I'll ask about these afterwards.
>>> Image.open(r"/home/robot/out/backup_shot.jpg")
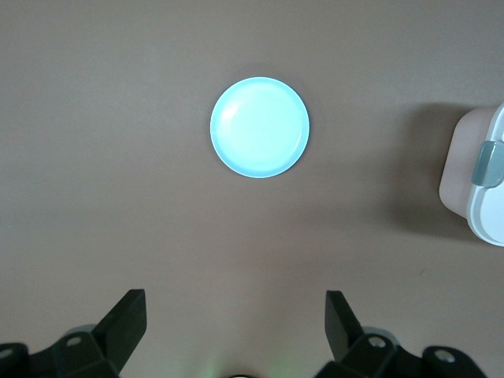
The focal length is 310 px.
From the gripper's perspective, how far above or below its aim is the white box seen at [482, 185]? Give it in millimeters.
48 mm up.
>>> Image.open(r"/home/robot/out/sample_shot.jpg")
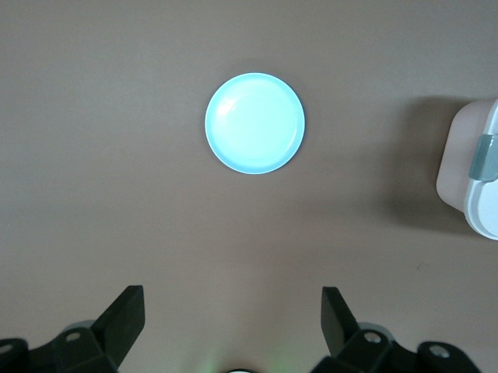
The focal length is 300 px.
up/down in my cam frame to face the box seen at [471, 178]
Up.
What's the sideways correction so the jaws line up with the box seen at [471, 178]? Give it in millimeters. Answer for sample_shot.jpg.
333 mm right.
